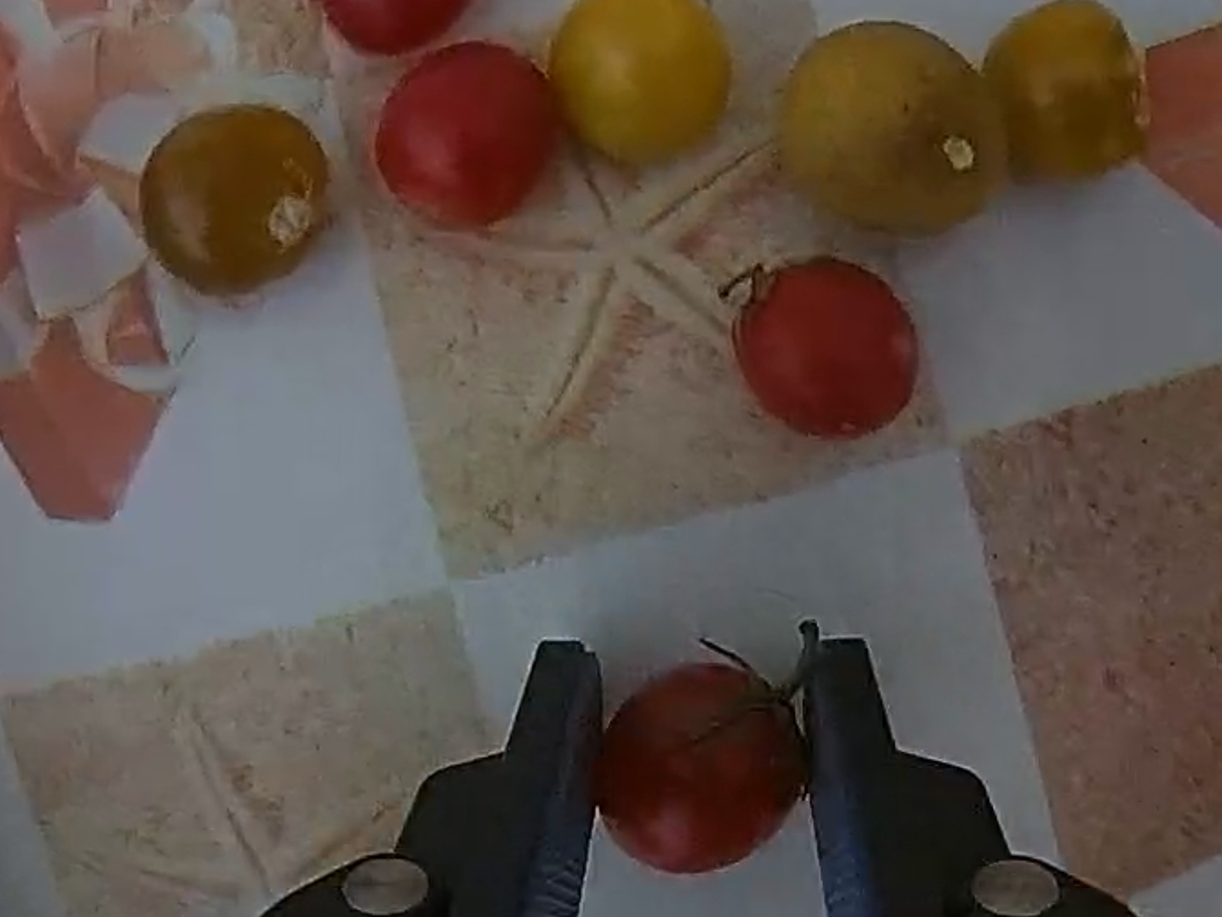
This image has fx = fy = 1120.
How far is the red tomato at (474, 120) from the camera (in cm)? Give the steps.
Physical span ≈ 2.1 cm
Edges: (418, 211), (517, 53)
Apparent span = √((517 − 418)² + (211 − 53)²) = 186 px
Depth = focal length × physical span ÷ apparent span = 1120 × 2.1 ÷ 186 = 12.6 cm
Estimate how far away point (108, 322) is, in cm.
12.9
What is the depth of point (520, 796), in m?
0.094
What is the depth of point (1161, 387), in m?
0.142
